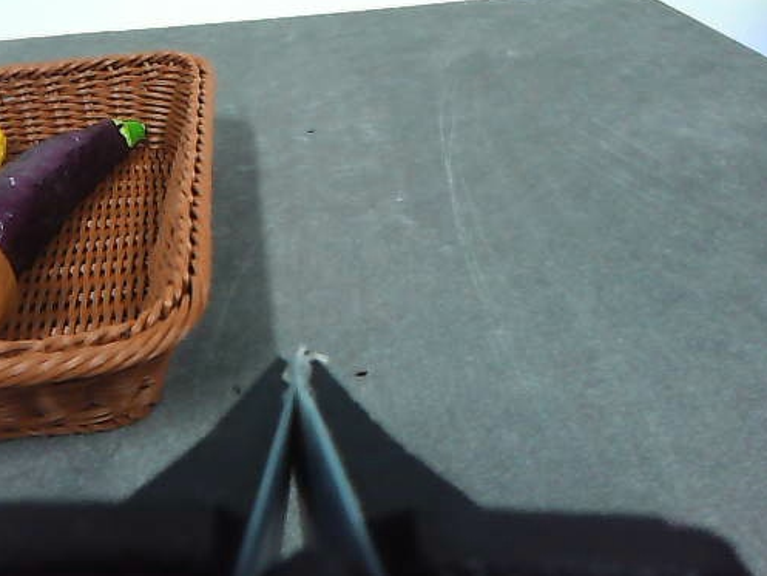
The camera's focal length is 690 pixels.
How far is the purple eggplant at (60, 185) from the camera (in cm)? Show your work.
Real size: about 3.7 cm
Edge pixels: (25, 153), (81, 204)
Size in pixels = sqrt((81 - 25)^2 + (204 - 153)^2) = 76 px
Depth = focal length * real size / size in pixels = 690 * 3.7 / 76 = 33.6 cm
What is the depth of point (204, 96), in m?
0.38
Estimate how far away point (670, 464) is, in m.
0.25
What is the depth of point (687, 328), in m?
0.30
